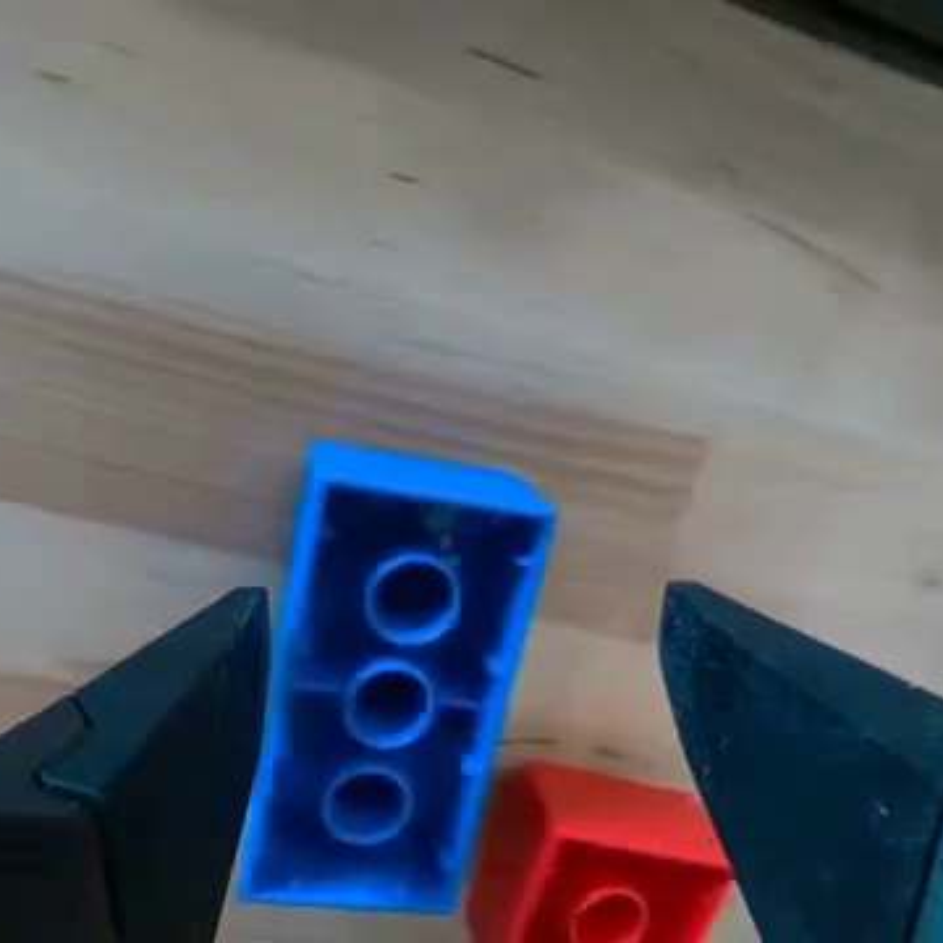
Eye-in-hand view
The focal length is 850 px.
What do the fingertips have to move, sideways, up/down and forward/back, to reach the red block seen at x=601, y=868 (m)? Number only. Use signs: + is right and up and forward.
Answer:
[0.023, -0.052, 0.011]
From the tips of the fingers, how far is it to the blue block seen at x=420, y=527 (m)? Number only.
Answer:
0.014
